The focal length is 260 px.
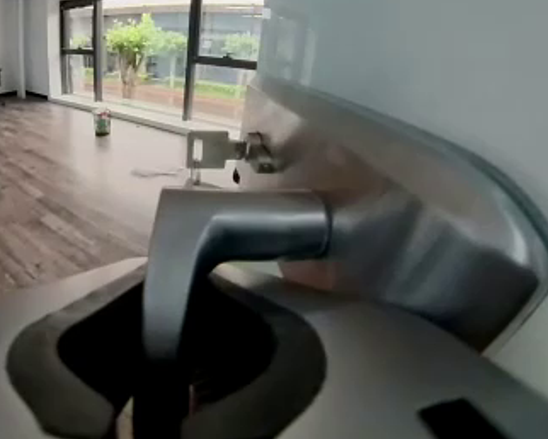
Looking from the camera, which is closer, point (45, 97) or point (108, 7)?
point (108, 7)

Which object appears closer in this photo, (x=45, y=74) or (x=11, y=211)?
(x=11, y=211)

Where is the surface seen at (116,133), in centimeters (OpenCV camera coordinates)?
(-178.1, -93.2, 245.9)

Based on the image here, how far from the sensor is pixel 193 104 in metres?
2.95

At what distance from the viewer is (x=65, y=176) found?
1.59 metres

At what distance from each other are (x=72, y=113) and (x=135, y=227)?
277.4 centimetres

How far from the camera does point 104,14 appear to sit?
231.9 centimetres

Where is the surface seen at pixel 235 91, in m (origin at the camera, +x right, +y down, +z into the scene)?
(-0.374, -1.476, 2.759)

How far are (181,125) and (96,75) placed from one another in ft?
5.89

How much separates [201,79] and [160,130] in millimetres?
842

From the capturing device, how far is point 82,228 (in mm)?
1280

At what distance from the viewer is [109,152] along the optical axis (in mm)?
2089

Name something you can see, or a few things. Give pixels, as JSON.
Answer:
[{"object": "lever handle", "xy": [210, 235]}]

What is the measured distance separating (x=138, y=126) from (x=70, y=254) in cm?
223.2

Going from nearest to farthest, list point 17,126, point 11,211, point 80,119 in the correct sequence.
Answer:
point 11,211 < point 17,126 < point 80,119

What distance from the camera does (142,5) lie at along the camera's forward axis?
2.24 metres

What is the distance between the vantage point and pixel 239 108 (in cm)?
286.7

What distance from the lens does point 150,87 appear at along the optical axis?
2.92 m
